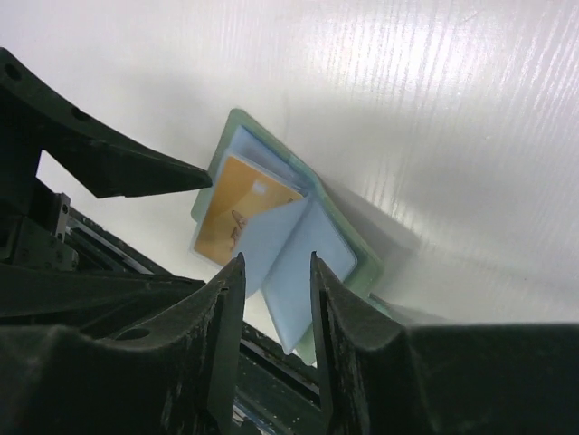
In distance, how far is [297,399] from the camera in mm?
288

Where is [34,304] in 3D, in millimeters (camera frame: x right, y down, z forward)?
(-101, 34, 138)

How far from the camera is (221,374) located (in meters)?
0.101

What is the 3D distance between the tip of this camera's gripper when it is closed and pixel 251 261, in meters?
0.091

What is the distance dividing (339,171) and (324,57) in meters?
0.066

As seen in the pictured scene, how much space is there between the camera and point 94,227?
0.432 meters

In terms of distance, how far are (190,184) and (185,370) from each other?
0.175 m

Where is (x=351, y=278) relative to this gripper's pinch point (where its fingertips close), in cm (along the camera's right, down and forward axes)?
(4.0, 1.4, 5.3)

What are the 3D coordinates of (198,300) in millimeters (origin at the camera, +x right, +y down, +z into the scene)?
(-26, 22, 99)

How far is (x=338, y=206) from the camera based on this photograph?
221mm

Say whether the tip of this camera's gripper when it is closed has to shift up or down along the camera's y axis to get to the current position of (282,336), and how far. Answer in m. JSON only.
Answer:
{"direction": "down", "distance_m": 0.058}

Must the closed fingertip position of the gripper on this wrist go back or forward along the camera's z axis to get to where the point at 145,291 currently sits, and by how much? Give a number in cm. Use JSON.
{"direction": "forward", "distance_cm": 2.3}

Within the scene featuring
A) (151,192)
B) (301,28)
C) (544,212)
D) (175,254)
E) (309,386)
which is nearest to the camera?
(544,212)

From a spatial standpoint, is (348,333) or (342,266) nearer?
(348,333)

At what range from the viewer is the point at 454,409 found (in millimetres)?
30

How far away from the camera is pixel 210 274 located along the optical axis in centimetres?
31.5

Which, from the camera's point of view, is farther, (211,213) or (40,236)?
(211,213)

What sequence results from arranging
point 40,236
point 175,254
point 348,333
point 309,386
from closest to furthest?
point 348,333
point 40,236
point 309,386
point 175,254

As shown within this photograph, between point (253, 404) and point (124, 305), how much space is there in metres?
0.199

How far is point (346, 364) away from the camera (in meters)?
0.061

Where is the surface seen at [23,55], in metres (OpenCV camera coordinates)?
(-0.338, -0.206, 0.443)

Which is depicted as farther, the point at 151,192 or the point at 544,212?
the point at 151,192

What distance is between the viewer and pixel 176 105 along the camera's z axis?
290mm

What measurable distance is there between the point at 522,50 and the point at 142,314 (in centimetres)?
22.3

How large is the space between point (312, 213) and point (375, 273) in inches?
2.07

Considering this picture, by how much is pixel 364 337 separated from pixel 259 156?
0.184 m

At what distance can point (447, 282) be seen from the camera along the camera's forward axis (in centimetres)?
19.2
